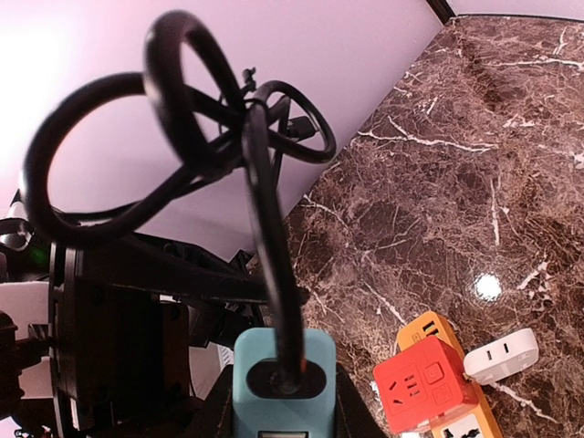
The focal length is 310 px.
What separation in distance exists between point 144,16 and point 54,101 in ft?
0.727

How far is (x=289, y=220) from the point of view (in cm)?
60.4

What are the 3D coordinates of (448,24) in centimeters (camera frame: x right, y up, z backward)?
(34.3, 40.7, -50.0)

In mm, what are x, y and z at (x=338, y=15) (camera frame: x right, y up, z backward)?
(105, 392, -505)

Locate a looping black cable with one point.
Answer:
[265,210]

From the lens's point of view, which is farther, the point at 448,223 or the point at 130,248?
the point at 448,223

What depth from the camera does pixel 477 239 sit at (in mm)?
295

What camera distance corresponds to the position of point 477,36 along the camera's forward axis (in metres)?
0.420

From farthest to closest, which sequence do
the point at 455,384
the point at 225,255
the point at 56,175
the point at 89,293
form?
the point at 225,255 → the point at 56,175 → the point at 455,384 → the point at 89,293

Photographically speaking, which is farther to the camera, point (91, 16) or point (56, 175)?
point (56, 175)

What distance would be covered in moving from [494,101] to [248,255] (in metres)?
0.539

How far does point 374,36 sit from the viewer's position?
1.773 feet

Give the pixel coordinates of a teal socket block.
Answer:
(278, 374)

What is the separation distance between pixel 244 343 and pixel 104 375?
0.068 m

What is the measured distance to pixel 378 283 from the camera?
1.230 feet

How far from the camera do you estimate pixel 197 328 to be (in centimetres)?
42.8

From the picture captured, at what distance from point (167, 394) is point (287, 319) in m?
0.108

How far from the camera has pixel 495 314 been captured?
0.795ft

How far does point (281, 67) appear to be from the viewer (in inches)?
20.77
